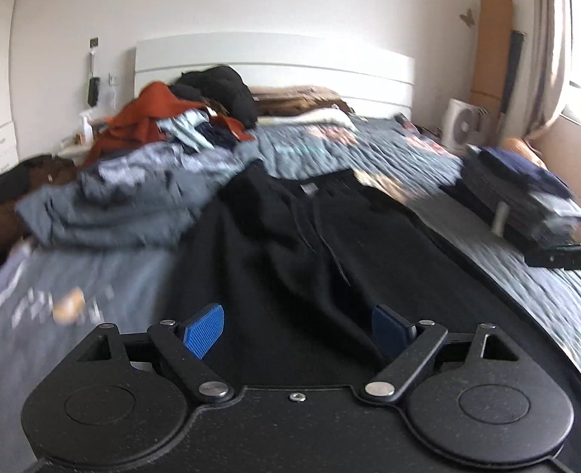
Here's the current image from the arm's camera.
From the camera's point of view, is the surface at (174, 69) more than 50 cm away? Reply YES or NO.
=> YES
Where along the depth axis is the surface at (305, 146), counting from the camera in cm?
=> 99.9
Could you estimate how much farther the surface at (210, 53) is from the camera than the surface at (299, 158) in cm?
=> 37.5
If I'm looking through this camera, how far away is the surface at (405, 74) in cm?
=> 149.8
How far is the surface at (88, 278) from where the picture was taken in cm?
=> 37.0
